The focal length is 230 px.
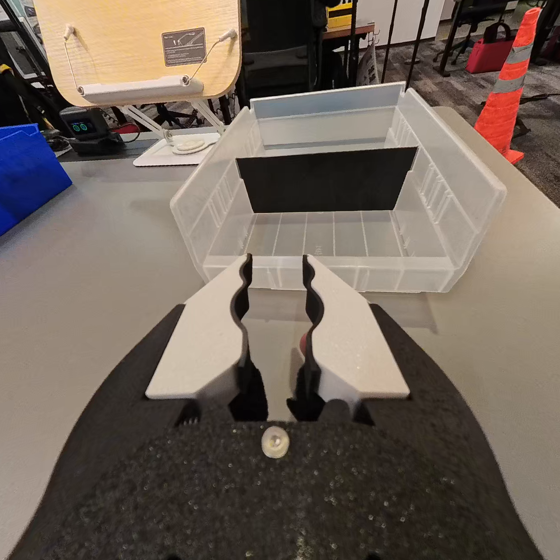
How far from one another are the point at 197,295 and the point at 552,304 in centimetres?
27.5

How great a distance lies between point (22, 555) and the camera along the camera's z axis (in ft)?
0.129

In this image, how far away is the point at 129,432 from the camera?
0.180 ft

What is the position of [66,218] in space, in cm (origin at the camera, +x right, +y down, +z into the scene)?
(-35.2, -10.1, 38.7)

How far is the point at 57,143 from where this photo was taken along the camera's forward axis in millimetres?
627

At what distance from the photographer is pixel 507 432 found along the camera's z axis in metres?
0.143

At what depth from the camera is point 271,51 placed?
56.50 inches

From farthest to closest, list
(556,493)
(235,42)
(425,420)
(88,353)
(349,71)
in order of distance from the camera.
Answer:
(349,71) → (235,42) → (88,353) → (556,493) → (425,420)

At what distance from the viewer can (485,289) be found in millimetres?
210

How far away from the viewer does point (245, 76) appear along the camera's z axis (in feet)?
5.052

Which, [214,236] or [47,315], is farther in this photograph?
[47,315]

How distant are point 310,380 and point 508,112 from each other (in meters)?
1.910

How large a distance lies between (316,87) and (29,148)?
71.64 inches

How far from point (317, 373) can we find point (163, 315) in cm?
20.6

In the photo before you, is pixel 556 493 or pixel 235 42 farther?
pixel 235 42

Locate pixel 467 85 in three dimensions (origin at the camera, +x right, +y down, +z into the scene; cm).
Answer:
(215.2, -223.2, 270.2)

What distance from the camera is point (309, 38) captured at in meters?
1.373
